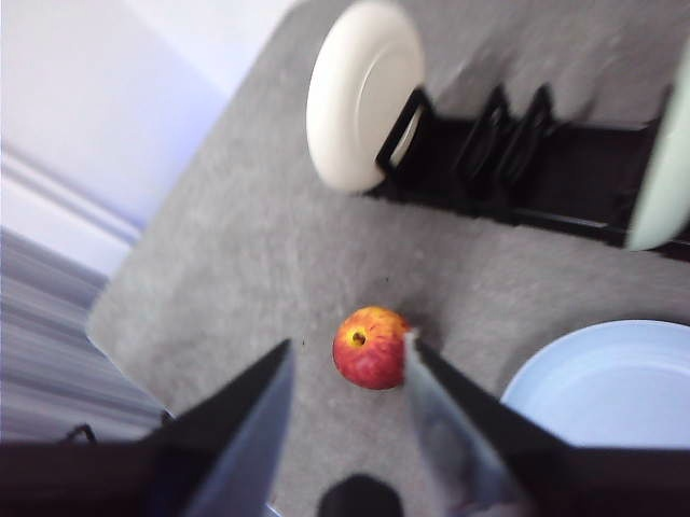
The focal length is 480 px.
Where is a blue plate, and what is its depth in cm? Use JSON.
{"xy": [609, 385], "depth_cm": 36.6}
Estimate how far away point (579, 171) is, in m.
0.451
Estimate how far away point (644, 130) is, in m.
0.432
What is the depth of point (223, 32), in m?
0.975
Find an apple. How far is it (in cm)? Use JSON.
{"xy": [370, 338], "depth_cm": 42.6}
